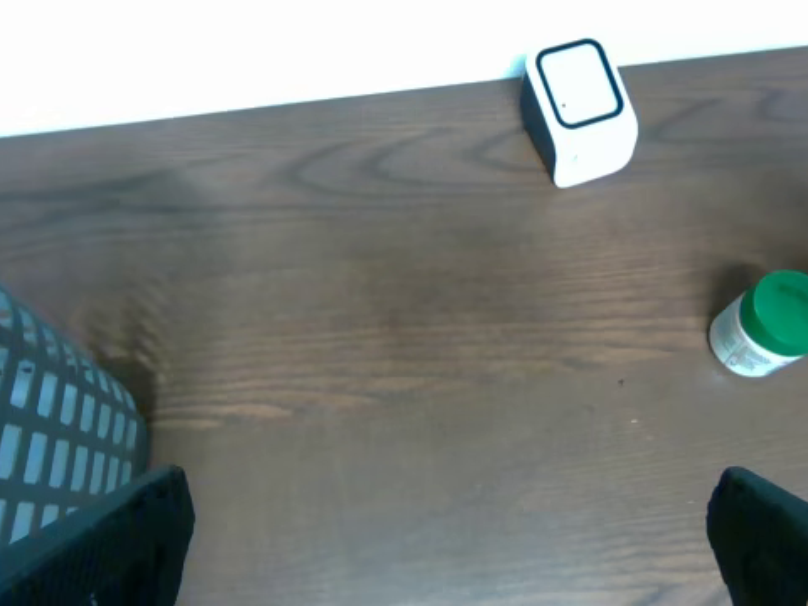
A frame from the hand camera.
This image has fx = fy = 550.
left/right distance from the fingertips to the basket at pixel (26, 435)
Roughly is fine. Tell me briefly. Just about 9 in to the left.
From the jaws, how far left or right is the jar at pixel (776, 322)? Roughly is fine. Tell me briefly. Something like 10 in to the right.
How much more must the gripper move forward for its fingers to be level with the jar at pixel (776, 322)? Roughly is fine. Answer in a sentence. The jar at pixel (776, 322) is 12 in ahead.
